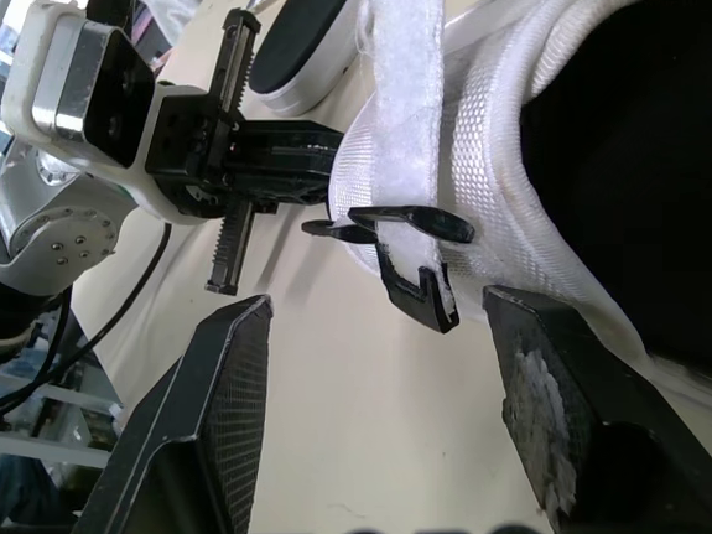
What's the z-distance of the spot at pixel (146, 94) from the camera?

About 18.8 cm

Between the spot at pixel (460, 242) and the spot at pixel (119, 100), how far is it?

About 14.2 cm

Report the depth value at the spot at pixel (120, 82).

About 16.9 cm

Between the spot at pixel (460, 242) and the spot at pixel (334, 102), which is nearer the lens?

The spot at pixel (460, 242)

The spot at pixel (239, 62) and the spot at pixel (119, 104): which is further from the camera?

The spot at pixel (239, 62)

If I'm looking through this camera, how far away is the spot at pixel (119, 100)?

About 17.0 cm

